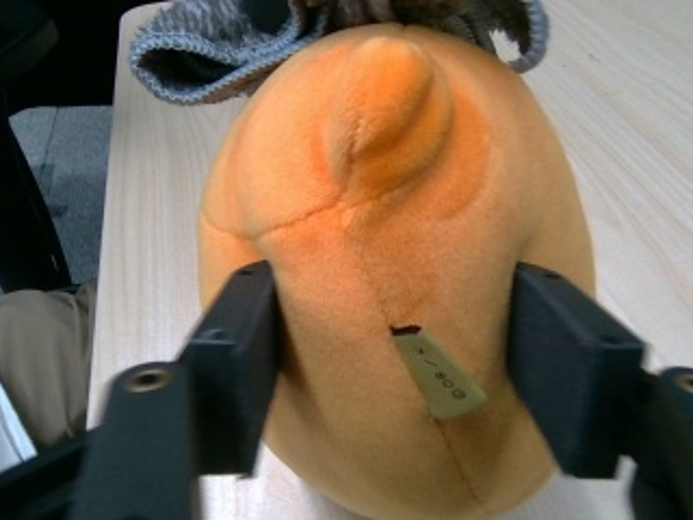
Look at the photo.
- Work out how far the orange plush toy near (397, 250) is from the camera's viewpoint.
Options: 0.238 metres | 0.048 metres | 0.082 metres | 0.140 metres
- 0.082 metres
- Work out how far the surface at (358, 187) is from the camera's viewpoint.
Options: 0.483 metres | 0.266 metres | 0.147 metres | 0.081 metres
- 0.081 metres
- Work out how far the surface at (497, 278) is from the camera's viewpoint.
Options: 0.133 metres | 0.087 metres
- 0.087 metres
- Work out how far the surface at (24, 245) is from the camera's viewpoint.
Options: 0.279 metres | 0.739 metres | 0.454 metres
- 0.454 metres
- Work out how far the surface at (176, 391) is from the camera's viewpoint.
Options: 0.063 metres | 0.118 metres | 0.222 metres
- 0.063 metres
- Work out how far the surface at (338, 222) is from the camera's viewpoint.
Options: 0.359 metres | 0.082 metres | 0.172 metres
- 0.082 metres
